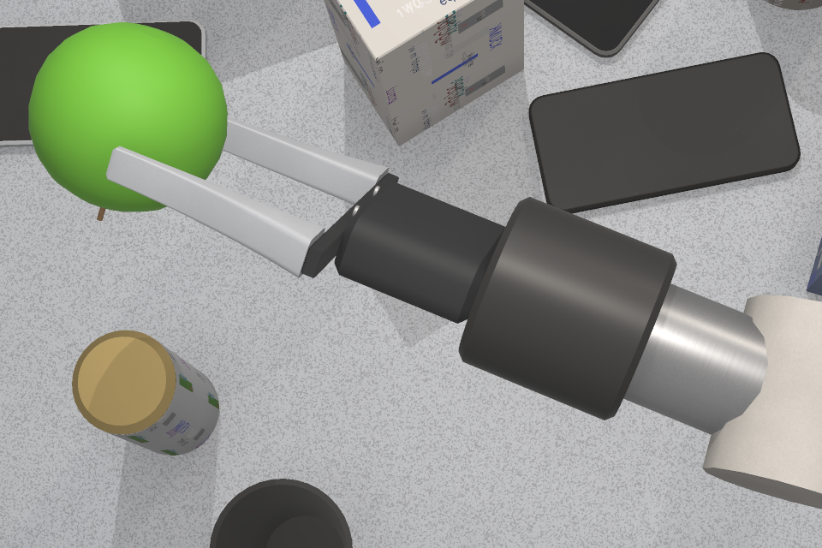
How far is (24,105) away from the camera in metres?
1.019

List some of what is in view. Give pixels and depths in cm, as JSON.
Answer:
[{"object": "phone", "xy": [664, 133], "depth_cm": 99.1}]

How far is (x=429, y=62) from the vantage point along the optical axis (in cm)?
89.7

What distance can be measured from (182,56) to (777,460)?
0.955ft

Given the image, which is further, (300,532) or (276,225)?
(300,532)

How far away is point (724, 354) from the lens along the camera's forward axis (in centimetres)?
67.5

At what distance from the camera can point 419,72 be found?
2.962 ft

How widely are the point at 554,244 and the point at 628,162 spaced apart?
32.2 cm

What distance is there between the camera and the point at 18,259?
101.0 centimetres

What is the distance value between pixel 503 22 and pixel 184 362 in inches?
9.80

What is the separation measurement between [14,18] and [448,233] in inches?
17.60

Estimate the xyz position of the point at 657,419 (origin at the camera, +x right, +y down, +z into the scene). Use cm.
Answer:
(14.0, 8.2, 96.8)

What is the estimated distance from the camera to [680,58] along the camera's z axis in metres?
1.007

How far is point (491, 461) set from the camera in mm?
970

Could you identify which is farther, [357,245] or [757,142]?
[757,142]

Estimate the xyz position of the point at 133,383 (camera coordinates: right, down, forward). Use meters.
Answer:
(-0.139, 0.055, 0.855)

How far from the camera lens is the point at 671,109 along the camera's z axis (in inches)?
39.10

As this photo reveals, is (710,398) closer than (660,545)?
Yes
